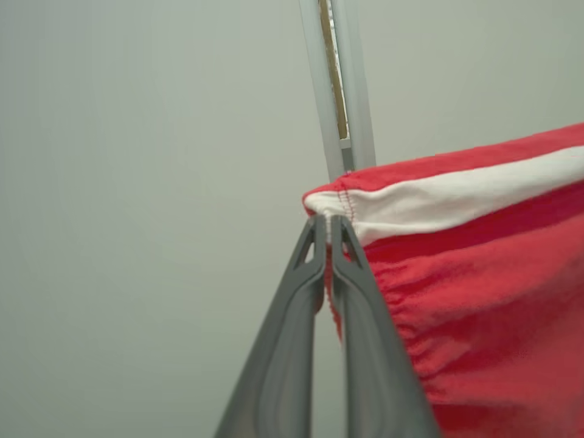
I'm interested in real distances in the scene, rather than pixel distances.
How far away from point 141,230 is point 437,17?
0.608 m

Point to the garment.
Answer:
[538, 291]

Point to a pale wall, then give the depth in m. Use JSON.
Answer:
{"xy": [80, 182], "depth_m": 0.441}

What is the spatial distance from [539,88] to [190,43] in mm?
657

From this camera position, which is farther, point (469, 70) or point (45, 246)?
point (469, 70)

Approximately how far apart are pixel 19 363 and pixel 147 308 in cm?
20.4

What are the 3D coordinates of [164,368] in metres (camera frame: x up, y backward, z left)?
(-0.249, -0.512, 0.210)

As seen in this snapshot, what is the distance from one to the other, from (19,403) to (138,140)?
452 millimetres

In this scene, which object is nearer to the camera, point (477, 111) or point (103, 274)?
point (103, 274)

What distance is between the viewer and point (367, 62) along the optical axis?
47.7cm

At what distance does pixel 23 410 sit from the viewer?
1.580 ft

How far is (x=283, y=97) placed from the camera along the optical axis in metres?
0.470

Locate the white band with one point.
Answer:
[506, 188]

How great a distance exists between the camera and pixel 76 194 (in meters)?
0.443

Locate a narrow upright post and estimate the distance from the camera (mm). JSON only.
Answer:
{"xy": [337, 91], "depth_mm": 483}

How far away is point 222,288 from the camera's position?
1.657 ft

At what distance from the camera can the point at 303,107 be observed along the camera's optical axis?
0.478 m

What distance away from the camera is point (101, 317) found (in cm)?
47.9

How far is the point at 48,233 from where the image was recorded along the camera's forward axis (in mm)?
445

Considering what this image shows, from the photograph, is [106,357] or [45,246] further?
[106,357]

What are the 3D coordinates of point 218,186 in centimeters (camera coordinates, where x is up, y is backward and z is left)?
(5.2, -47.6, 11.3)
